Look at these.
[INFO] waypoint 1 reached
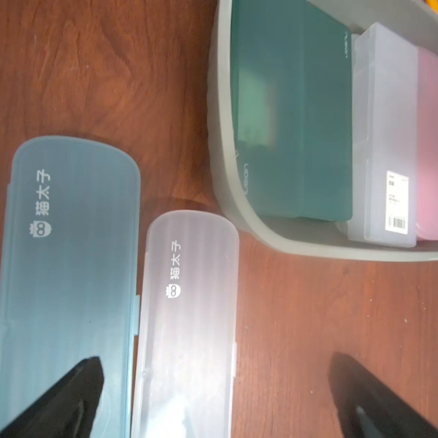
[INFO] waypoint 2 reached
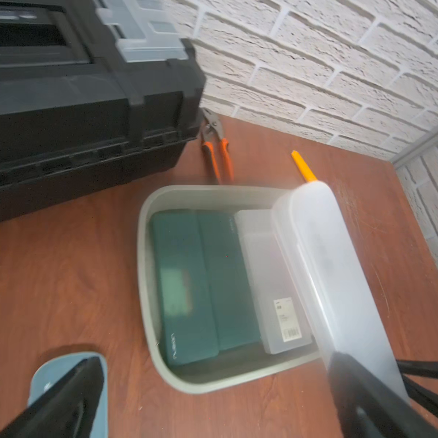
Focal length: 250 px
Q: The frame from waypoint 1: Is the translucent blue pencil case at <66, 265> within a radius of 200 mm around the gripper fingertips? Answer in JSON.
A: {"value": true}
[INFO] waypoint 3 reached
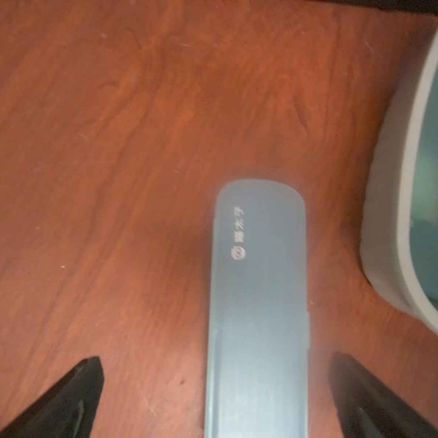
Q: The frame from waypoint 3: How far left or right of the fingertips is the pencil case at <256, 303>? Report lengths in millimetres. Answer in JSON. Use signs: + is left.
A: {"left_mm": -29}
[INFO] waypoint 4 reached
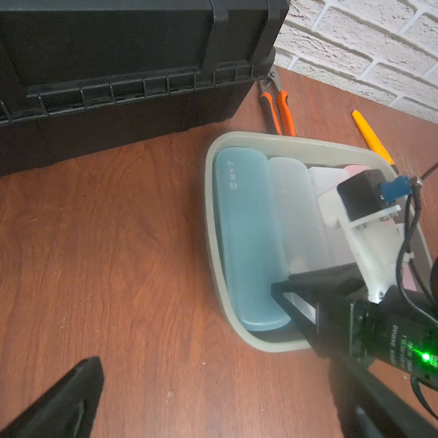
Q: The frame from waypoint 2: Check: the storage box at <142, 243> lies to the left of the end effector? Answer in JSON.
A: {"value": true}
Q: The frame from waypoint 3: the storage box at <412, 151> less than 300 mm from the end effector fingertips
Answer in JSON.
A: {"value": true}
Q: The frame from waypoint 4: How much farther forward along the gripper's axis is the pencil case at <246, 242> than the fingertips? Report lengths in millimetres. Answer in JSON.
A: {"value_mm": 210}
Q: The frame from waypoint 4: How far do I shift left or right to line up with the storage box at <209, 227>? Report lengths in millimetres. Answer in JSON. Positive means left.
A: {"left_mm": 9}
